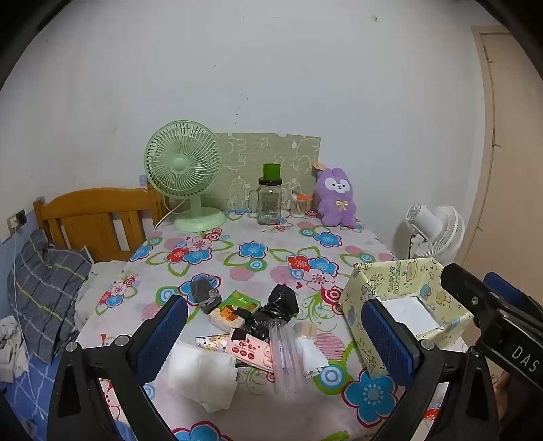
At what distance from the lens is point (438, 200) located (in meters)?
0.833

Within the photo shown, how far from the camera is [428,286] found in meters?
0.323

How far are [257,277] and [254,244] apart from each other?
135 millimetres

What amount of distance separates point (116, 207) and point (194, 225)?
415mm

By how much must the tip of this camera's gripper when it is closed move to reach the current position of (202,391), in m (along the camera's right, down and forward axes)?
(-0.082, 0.142, 0.052)

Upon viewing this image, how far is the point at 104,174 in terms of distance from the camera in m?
0.627

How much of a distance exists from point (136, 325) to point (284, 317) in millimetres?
253

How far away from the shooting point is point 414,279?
12.96 inches

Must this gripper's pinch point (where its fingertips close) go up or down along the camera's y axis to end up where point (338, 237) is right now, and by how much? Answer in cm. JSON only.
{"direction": "up", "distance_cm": 3.5}

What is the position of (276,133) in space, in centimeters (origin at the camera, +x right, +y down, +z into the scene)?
(0.9, -36.1, 66.3)

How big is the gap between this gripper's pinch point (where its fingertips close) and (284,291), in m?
0.202

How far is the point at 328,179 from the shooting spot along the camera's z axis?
68.5 cm

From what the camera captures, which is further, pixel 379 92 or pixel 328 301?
pixel 379 92

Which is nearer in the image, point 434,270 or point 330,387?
point 330,387

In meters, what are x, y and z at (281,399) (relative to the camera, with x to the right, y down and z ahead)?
(0.009, 0.201, 0.202)

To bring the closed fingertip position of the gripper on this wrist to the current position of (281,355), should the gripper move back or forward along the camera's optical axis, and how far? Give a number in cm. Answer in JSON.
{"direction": "forward", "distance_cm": 10.3}

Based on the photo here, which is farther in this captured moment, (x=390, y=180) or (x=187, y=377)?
(x=390, y=180)

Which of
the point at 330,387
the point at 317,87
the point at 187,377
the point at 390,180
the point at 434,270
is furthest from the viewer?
the point at 390,180

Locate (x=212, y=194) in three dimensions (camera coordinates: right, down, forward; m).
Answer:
(-0.227, -0.158, 0.738)

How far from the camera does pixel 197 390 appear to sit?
182mm

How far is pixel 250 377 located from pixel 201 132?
0.514 m

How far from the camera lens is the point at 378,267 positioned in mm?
304

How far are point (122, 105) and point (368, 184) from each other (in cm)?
104.2

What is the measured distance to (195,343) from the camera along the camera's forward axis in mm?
270

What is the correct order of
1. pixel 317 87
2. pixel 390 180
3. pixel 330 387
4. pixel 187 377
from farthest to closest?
pixel 390 180 > pixel 317 87 > pixel 330 387 > pixel 187 377

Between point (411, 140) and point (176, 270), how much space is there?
99.0cm

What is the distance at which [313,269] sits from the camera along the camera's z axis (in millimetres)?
456
